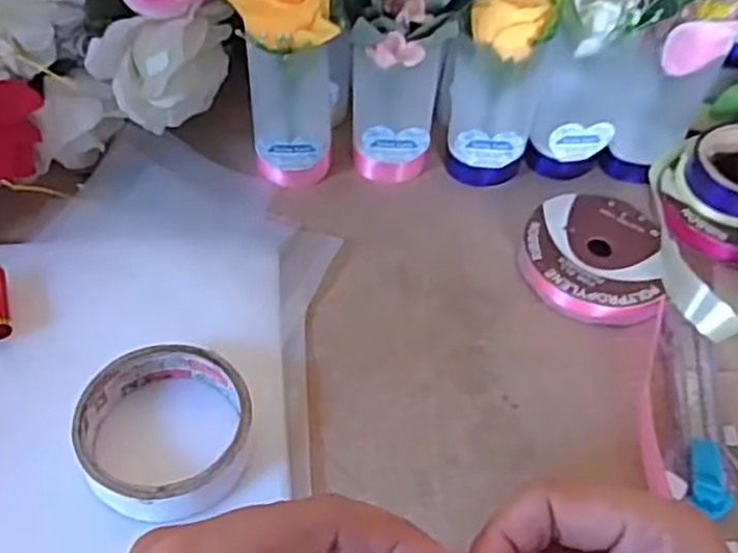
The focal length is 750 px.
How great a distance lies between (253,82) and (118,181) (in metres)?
0.117

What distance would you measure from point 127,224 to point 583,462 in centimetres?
30.8

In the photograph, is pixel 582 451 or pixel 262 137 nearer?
pixel 582 451

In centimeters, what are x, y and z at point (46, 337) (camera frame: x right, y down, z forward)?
(-18.1, 3.4, 41.1)

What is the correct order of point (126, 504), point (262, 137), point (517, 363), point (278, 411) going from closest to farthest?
point (126, 504)
point (278, 411)
point (517, 363)
point (262, 137)

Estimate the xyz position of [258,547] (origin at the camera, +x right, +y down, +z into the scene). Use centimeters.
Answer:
(-2.7, 6.5, 17.9)

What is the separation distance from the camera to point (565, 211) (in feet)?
1.634

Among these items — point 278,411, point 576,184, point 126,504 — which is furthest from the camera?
point 576,184

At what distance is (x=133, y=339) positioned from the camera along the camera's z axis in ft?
1.370

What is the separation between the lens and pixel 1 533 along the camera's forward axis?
0.339m

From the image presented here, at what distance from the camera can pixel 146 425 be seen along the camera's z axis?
0.386 metres

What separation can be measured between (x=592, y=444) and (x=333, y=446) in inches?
5.46

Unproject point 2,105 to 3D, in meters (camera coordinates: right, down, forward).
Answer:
(-0.226, -0.106, 0.451)

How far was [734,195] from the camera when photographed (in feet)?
1.561

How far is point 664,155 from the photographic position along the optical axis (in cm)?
53.0

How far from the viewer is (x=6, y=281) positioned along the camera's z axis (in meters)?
0.425

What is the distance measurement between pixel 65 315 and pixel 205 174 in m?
0.148

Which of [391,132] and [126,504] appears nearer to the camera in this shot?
[126,504]

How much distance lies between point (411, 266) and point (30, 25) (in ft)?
0.925

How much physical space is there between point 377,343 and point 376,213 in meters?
0.109

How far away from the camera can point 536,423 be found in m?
0.414

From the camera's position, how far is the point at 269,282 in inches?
17.97

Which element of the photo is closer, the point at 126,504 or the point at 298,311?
the point at 126,504
